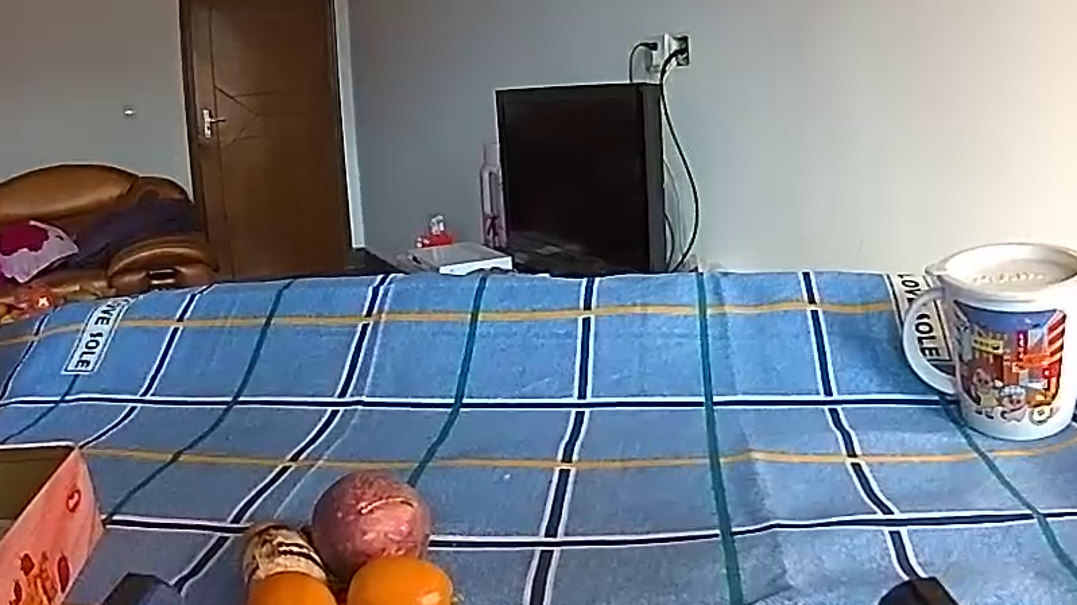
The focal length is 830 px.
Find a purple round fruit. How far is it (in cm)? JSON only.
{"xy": [368, 524], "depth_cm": 31.2}
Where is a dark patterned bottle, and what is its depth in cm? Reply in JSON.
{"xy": [281, 555], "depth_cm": 30.2}
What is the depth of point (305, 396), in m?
0.54
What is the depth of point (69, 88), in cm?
371.5
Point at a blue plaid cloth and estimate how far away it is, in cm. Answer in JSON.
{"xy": [992, 535], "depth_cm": 32.8}
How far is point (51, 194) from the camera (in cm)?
344.7
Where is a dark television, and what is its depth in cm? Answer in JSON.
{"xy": [581, 178], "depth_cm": 199.0}
